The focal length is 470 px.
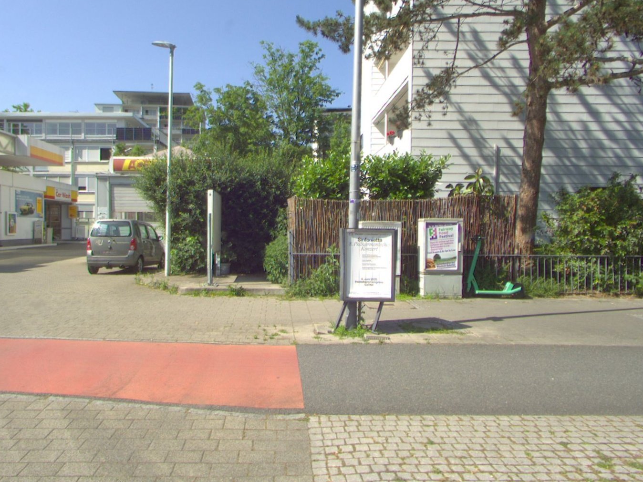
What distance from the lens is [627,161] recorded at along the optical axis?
51.5 ft

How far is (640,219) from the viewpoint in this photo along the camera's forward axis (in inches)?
395

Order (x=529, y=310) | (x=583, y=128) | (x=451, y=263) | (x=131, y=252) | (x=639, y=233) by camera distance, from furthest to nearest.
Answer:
(x=583, y=128), (x=131, y=252), (x=639, y=233), (x=451, y=263), (x=529, y=310)

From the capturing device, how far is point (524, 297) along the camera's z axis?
9.24m

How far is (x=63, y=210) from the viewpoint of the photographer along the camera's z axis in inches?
1370

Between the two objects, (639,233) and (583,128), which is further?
(583,128)

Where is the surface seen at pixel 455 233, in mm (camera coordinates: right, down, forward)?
(2452, -142, 9010)

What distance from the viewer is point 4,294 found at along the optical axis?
8361 millimetres

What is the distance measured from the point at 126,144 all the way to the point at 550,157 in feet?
119

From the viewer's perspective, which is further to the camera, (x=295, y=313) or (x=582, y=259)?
(x=582, y=259)

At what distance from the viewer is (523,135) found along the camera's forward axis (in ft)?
50.6

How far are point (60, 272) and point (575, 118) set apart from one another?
16.6 m

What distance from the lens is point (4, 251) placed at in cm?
2260

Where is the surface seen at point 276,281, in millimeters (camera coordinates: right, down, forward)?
(-958, 813, 9792)

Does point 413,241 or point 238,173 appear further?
point 238,173

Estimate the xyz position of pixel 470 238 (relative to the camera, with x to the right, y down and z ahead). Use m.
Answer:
(2.87, -0.04, 9.55)

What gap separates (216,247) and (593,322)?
695 cm

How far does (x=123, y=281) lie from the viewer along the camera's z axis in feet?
37.2

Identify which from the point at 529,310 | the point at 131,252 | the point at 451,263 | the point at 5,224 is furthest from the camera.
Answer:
the point at 5,224

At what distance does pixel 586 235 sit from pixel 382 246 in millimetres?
5892

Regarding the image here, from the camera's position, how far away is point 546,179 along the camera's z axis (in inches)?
613

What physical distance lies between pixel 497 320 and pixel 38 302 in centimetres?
761

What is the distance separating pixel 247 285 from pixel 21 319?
4181mm
